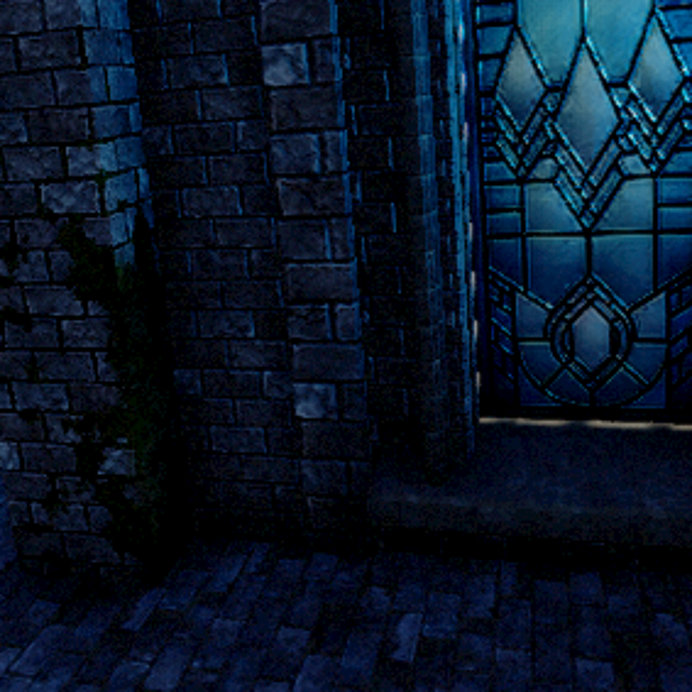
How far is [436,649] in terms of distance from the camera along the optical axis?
4.25 m

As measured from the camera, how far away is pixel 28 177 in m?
4.13

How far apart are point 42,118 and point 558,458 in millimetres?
3390

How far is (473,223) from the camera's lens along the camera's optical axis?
4.57 metres

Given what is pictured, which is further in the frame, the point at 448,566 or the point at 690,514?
the point at 448,566

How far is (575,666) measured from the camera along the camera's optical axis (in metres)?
4.08

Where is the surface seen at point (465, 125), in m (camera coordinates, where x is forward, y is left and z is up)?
(4.37, -0.69, 1.29)

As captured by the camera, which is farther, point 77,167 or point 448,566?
point 448,566

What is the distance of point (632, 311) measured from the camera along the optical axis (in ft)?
15.0

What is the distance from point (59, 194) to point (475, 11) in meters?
2.50

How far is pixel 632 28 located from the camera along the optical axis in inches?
158

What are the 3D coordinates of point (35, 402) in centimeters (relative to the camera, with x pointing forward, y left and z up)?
(463, 181, -29)

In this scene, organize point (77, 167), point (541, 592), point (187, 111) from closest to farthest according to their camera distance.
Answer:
point (77, 167) < point (187, 111) < point (541, 592)

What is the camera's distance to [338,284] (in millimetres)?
4410

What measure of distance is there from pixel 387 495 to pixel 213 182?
2.00m

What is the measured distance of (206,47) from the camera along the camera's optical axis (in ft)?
13.6

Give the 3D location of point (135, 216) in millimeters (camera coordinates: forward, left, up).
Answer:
(4383, 1205, 766)

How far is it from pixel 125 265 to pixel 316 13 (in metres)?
1.73

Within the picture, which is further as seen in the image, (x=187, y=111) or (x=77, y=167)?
(x=187, y=111)

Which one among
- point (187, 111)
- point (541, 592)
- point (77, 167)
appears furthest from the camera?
point (541, 592)

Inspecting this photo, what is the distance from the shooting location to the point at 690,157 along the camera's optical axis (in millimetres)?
4182

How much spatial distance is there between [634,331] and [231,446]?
2517 millimetres

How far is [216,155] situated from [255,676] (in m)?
2.72
